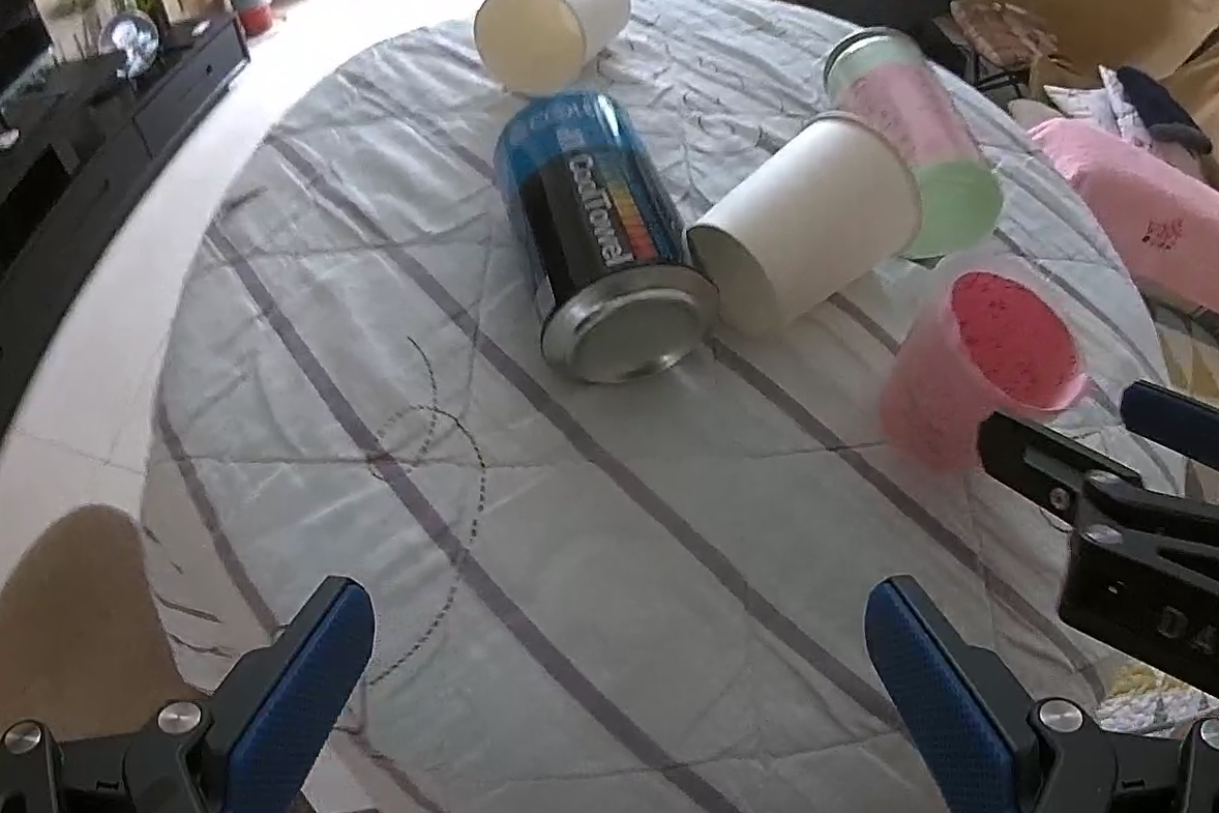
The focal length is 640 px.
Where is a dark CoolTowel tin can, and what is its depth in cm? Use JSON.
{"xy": [626, 308], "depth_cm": 20.2}
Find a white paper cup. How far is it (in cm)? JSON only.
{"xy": [833, 205], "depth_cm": 22.9}
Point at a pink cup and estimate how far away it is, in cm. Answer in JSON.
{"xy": [988, 345], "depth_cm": 22.2}
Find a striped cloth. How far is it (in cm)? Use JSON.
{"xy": [620, 677], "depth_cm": 18.8}
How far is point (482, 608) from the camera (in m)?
0.197
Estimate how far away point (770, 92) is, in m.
0.356
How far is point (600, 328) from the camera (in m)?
0.207
